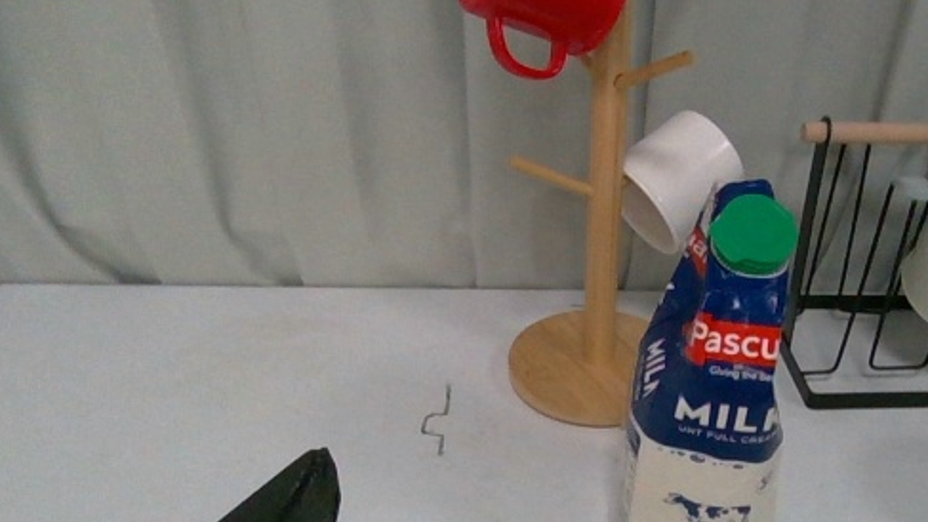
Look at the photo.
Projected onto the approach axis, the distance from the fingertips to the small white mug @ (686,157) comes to 14.7 inches.
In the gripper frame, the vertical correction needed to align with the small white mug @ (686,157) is 3.6 inches down.
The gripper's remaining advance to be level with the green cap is 7.2 inches.
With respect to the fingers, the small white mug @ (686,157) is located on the right.
